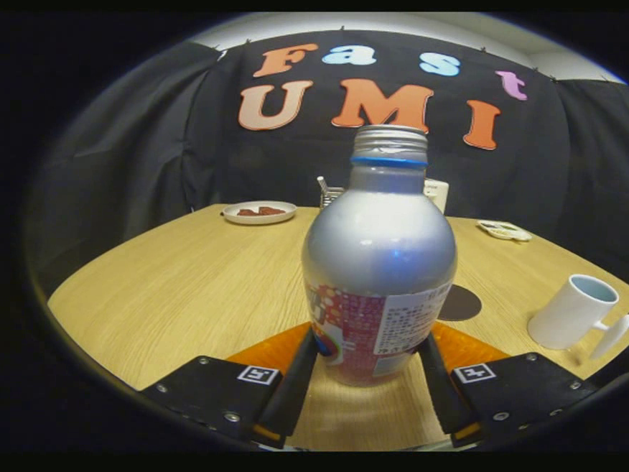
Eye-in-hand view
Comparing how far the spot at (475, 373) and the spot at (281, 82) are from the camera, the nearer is the spot at (475, 373).
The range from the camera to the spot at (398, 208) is 7.8 cm.
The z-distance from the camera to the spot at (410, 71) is 56.1 cm.
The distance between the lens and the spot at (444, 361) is 7.8 cm.
